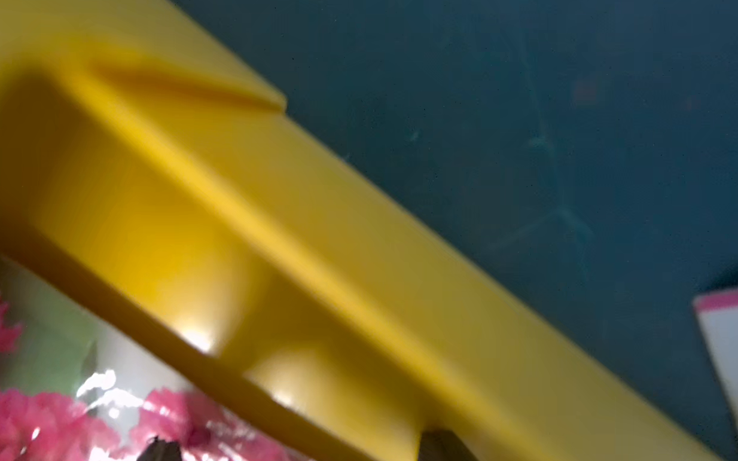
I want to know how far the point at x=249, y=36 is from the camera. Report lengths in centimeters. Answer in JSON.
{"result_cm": 8.5}
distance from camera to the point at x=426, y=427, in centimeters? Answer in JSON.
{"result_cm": 9.7}
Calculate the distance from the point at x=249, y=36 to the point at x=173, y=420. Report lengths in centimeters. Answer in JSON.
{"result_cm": 8.5}
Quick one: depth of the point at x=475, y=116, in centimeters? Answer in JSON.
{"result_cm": 8.8}
